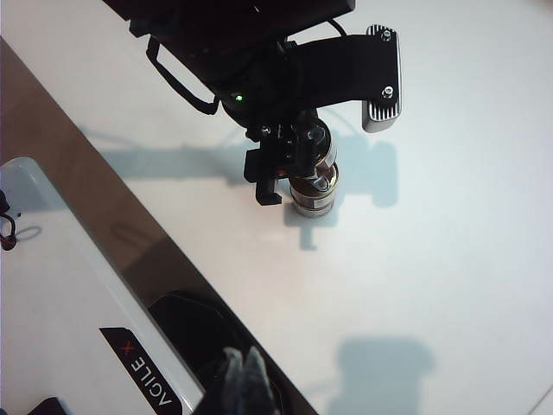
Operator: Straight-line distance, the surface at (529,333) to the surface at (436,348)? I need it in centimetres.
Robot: approx. 9.8 centimetres
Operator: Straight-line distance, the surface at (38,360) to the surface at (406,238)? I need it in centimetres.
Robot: approx. 44.8 centimetres
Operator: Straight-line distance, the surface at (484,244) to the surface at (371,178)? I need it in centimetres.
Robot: approx. 14.7 centimetres
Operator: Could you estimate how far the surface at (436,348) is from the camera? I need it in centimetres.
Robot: approx. 42.0 centimetres
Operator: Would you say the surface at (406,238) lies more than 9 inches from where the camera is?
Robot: yes
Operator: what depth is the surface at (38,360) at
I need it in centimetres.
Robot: approx. 45.2 centimetres
